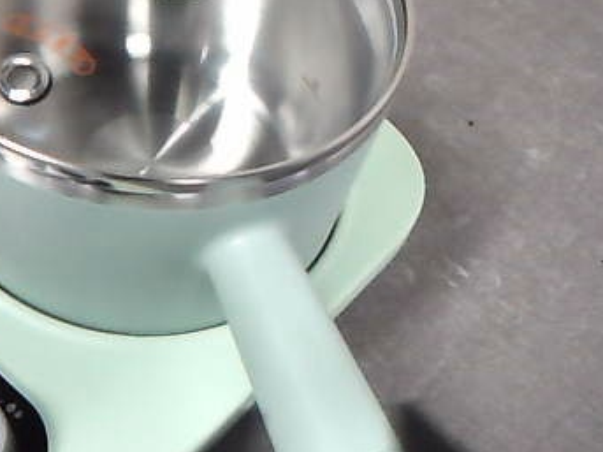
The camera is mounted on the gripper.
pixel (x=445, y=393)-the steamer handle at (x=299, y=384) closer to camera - the steamer handle at (x=299, y=384)
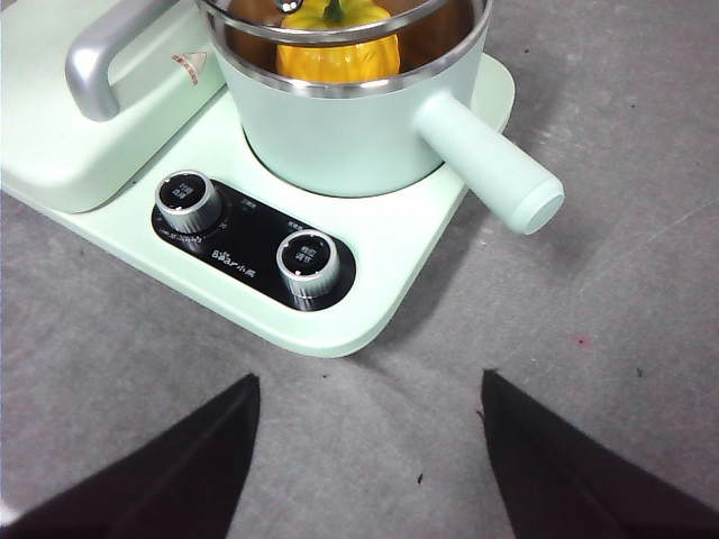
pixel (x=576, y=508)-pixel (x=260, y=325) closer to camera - pixel (x=576, y=508)
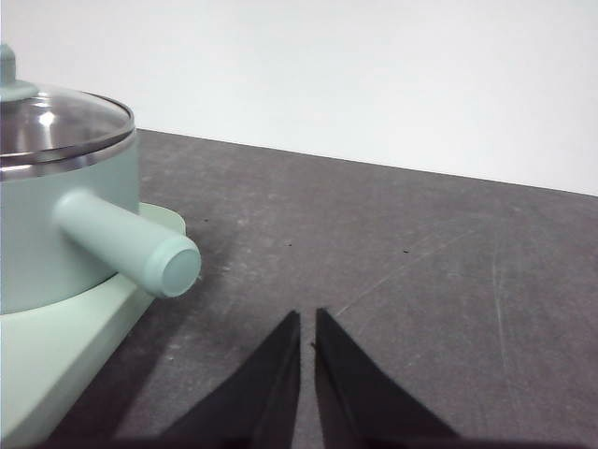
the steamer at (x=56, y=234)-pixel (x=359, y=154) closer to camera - the steamer at (x=56, y=234)
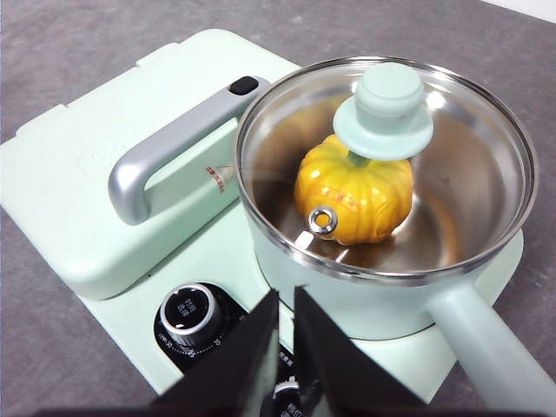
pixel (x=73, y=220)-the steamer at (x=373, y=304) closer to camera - the steamer at (x=373, y=304)
